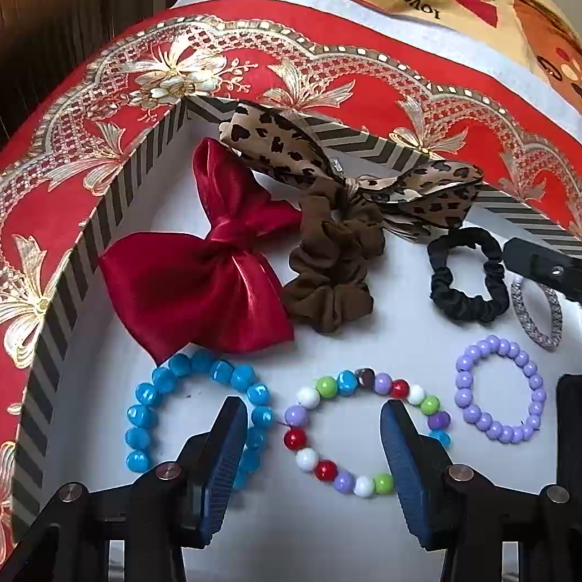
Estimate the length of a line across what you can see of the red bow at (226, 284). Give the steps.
True span ≈ 6.6 cm
Opposite edges: (166, 232), (289, 340)
Apparent span = √((289 - 166)² + (340 - 232)²) = 164 px
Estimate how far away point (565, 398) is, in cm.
17.2
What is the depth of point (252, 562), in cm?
11.5
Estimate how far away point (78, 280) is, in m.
0.111
